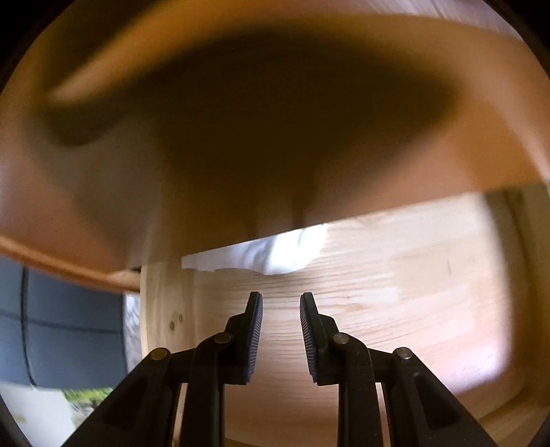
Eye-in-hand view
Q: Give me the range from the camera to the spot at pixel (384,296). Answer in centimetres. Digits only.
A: 15.3
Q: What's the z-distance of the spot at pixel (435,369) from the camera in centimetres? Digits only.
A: 11.6
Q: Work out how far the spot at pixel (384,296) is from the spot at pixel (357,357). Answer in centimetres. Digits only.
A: 10.3
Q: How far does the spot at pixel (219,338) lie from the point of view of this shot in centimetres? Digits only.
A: 8.1
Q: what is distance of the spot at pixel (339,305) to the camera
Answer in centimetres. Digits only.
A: 16.4
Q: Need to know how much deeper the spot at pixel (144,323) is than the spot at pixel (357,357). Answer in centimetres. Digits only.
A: 7.9
